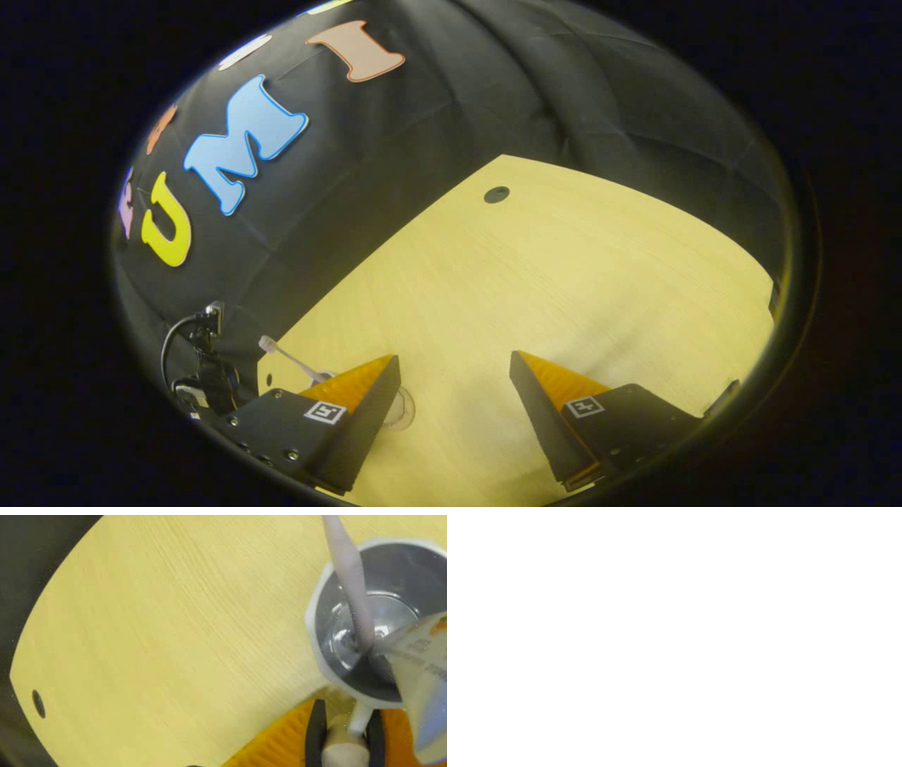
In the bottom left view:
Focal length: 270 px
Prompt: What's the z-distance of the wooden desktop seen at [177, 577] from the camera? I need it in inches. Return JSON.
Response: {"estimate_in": 11.5}

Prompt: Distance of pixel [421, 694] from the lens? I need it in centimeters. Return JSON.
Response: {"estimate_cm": 5.3}

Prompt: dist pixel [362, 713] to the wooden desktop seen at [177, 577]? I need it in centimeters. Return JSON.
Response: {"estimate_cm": 24.3}

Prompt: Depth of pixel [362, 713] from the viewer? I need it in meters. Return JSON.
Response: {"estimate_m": 0.109}

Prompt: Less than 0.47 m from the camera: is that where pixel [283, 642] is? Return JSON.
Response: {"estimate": true}

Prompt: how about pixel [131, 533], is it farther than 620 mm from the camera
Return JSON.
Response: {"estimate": false}

